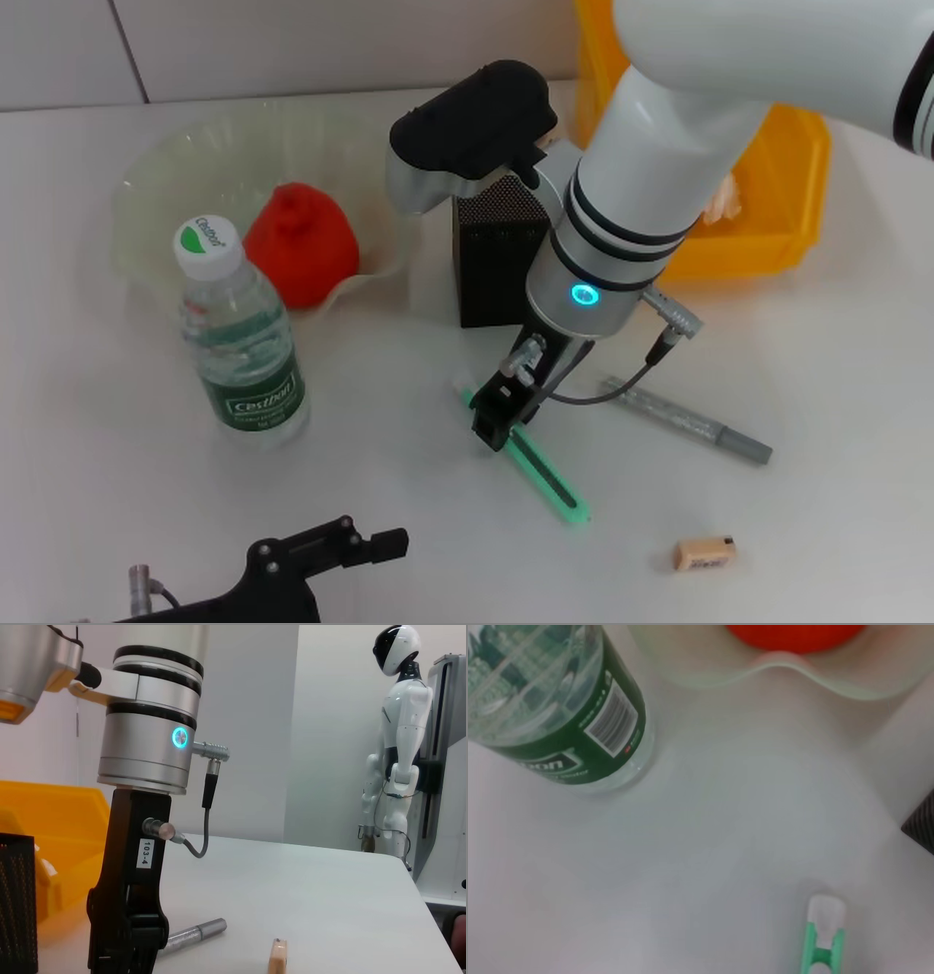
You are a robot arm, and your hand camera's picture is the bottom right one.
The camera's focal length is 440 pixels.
In this photo, of the spot at x=659, y=853 and the bottle near x=559, y=697, the one closer to the camera is the bottle near x=559, y=697.
The spot at x=770, y=780 lies at roughly 20.6 centimeters from the camera.
The bottle near x=559, y=697 lies at a distance from the spot at x=723, y=778 of about 9.8 centimeters.
The range from the camera to the spot at x=838, y=819 is 20.0 centimeters.
